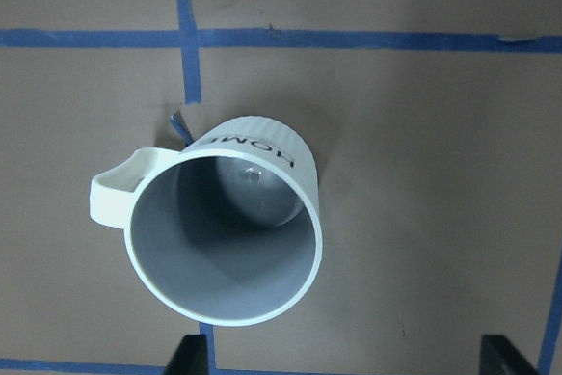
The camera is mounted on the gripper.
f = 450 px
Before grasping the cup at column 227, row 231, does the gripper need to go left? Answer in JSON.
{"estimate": true}
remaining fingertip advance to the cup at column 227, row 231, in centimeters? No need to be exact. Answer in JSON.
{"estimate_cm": 12}
